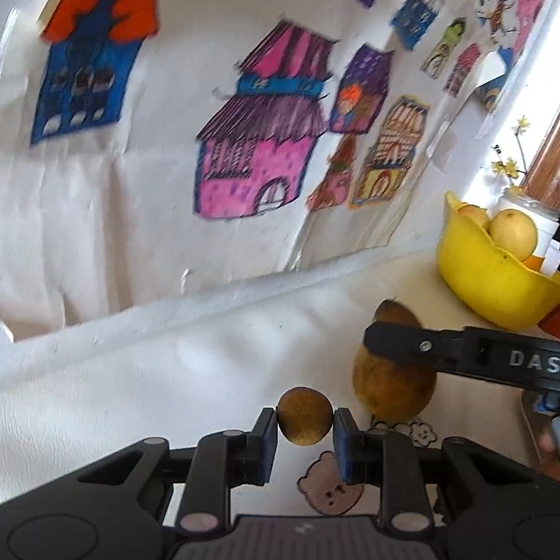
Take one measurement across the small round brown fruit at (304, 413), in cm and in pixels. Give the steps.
Physical size ≈ 2.3 cm
Edges: (304, 387), (304, 445)
Size in the image = 445 − 387 = 58 px
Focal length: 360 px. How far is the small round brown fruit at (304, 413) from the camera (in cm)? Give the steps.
Distance from the camera = focal length × physical size / size in the image = 360 × 2.3 / 58 = 14.3 cm
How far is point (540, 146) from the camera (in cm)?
40.1
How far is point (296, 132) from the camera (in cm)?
17.5
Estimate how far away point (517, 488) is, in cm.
6.3
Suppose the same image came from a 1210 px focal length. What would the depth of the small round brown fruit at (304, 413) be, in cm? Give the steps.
Distance from the camera = focal length × physical size / size in the image = 1210 × 2.3 / 58 = 48.0 cm
